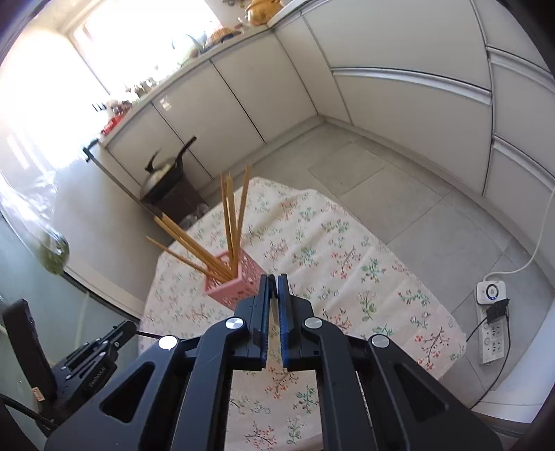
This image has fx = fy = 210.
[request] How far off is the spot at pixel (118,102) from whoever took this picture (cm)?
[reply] ~116.6 centimetres
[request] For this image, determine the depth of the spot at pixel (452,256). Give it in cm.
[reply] ~45.0 centimetres
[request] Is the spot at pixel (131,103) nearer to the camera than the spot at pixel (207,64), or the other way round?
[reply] the spot at pixel (207,64)
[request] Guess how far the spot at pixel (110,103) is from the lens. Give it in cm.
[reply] ~110.6 centimetres
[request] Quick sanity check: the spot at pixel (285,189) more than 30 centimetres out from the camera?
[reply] yep
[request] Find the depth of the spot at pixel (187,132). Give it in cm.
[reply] ~108.1 centimetres
